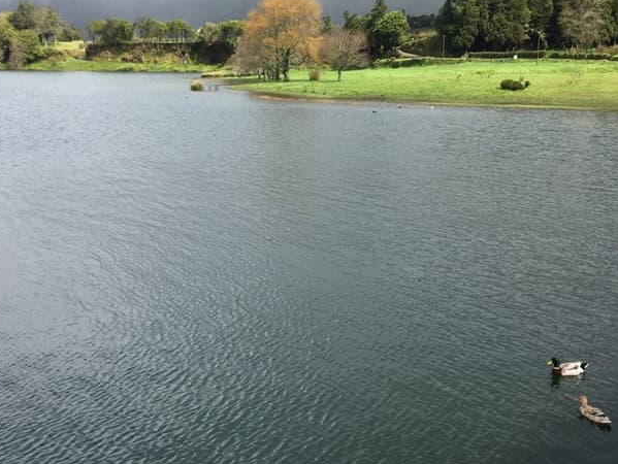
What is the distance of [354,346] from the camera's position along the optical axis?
20511 mm

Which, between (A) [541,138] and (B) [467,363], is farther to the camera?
(A) [541,138]

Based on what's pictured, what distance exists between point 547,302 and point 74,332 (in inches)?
707

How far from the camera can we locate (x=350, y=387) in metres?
18.2

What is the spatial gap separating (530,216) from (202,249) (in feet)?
61.1

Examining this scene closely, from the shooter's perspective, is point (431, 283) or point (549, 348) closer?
point (549, 348)

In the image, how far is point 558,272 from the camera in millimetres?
26038

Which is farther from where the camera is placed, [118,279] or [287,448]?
[118,279]

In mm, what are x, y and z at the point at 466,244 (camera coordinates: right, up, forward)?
(7900, -657, 29605)

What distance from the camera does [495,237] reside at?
100 ft

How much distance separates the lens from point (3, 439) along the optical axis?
16200mm

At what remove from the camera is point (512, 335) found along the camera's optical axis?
20780 mm

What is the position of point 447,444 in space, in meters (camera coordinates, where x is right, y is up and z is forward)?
(3.62, -5.57, 15.34)

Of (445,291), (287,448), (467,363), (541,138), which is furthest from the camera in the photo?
(541,138)

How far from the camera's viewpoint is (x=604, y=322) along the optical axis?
2151 cm

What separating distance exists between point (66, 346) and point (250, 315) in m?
6.50

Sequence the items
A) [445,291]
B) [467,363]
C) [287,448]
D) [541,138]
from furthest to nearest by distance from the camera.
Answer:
[541,138] > [445,291] > [467,363] > [287,448]

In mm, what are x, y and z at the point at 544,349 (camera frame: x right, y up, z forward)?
(7972, -3972, 19846)

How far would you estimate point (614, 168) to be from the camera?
45331mm

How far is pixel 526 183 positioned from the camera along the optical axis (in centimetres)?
4173

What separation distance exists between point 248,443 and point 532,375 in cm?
908

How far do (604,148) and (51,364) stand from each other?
1946 inches

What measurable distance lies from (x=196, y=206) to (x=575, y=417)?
86.6 ft
